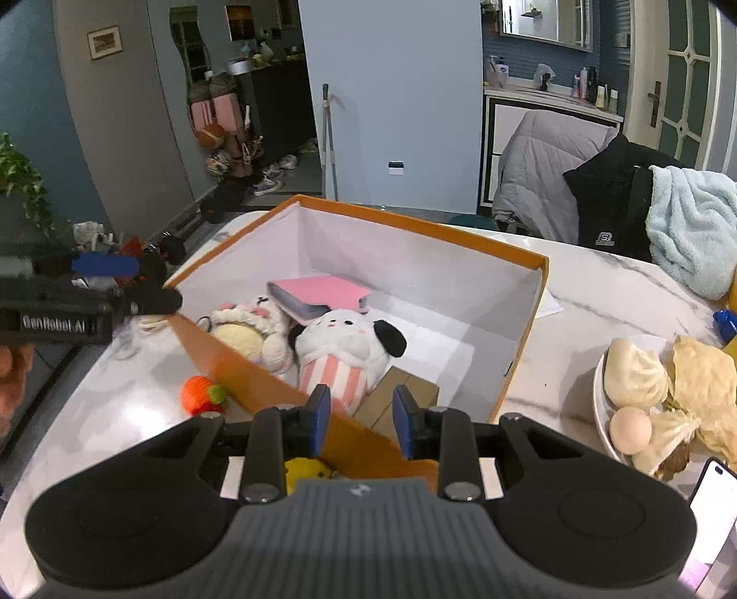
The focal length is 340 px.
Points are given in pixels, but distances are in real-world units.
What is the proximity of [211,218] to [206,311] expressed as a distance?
2336 mm

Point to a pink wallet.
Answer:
(322, 290)

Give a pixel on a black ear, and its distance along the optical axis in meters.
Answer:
[391, 338], 0.305 meters

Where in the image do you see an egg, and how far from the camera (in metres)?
[630, 431], 0.210 metres

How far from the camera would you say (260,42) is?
2.488 m

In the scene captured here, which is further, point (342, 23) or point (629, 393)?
point (342, 23)

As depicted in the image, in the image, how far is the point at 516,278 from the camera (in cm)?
30.6

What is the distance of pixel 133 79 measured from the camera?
158.1 cm

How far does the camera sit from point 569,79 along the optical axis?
1.471m

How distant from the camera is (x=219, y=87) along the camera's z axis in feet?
7.209

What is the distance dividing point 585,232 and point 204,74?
9.566ft

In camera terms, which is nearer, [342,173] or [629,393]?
[629,393]

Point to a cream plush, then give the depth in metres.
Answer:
(251,331), 0.313 metres

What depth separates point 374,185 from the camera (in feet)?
6.320

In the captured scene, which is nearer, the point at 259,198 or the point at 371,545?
the point at 371,545

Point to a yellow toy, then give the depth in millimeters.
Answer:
[306,470], 261 millimeters

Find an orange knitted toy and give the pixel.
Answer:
(198, 396)

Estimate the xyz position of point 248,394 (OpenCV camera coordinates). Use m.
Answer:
(-0.092, 0.070, 0.284)

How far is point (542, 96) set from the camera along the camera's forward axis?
1.381 meters

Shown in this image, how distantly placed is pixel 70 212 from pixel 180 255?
2.598 feet

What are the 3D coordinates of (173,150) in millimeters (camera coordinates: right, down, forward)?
(-1356, -1207, 2130)

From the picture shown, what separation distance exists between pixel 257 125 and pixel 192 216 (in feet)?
3.075

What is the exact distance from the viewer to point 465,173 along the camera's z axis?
1.707 m
